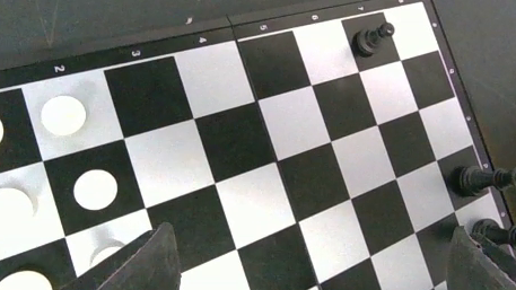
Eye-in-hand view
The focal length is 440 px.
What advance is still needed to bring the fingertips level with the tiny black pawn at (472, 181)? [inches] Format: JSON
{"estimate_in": 5.5}
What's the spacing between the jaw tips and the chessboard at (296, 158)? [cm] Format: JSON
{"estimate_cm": 12.8}
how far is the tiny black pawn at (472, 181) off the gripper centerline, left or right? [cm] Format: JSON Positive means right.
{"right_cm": 9.1}
